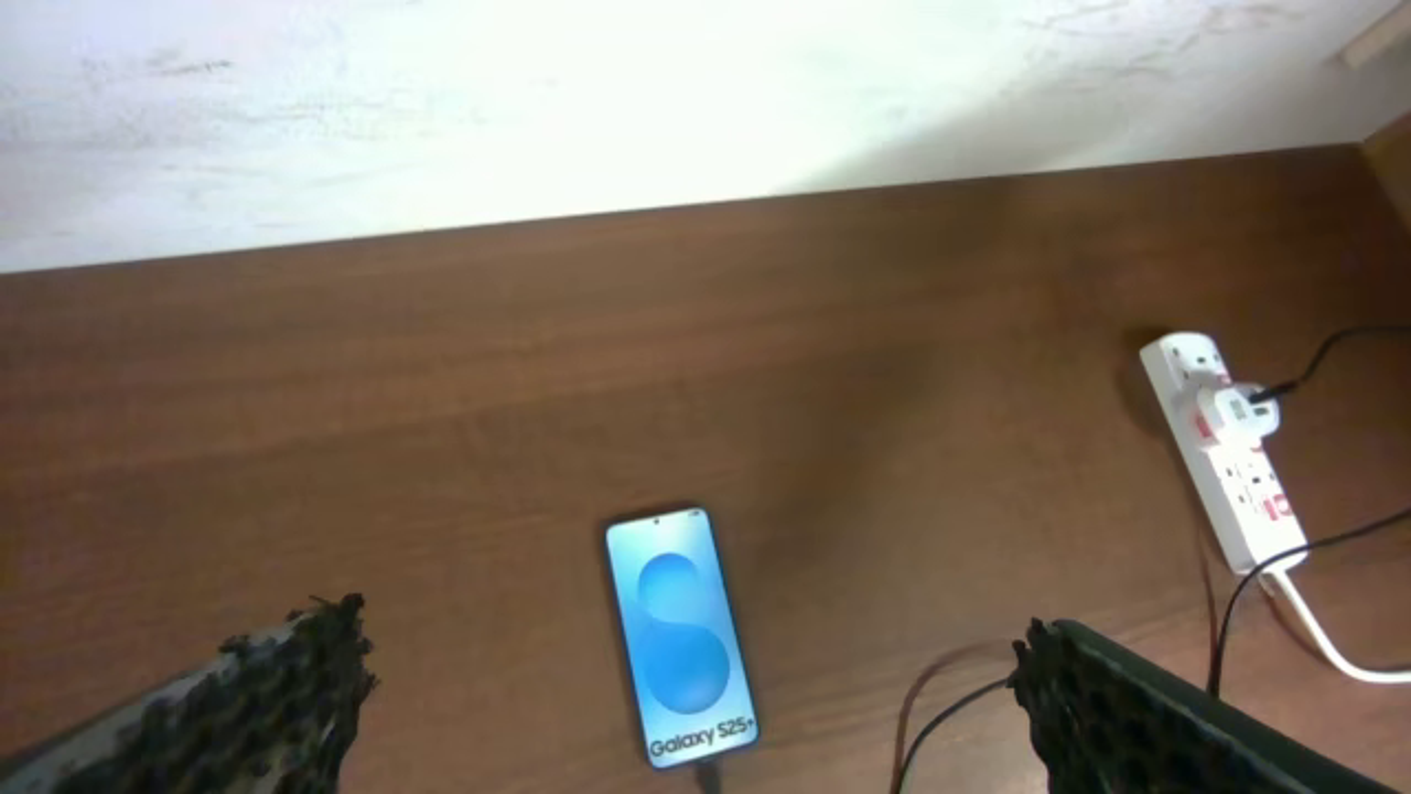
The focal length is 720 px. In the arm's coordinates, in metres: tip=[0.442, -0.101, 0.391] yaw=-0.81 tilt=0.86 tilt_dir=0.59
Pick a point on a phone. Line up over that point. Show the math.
Phone: at (664, 561)
Going straight down, the gripper lands at: (583, 679)
Offset right in the picture: about 0.049 m
Offset up in the picture: about 0.076 m
Picture right, in the arm's axes = (cos(yaw), sin(yaw)) = (cos(-0.81), sin(-0.81)) = (0.689, -0.724)
Picture up, in the arm's axes = (-sin(yaw), cos(yaw)) = (0.724, 0.689)
Move = offset right * picture right + offset up * picture up = 0.049 * (0.689, -0.724) + 0.076 * (0.724, 0.689) = (0.089, 0.017) m
Goal = tip + move = (0.442, -0.101) + (0.089, 0.017) = (0.531, -0.084) m
Distance to move = sqrt(0.089^2 + 0.017^2) = 0.091 m
Lined up to begin with (within 0.02 m)? 0.091 >= 0.02, so no
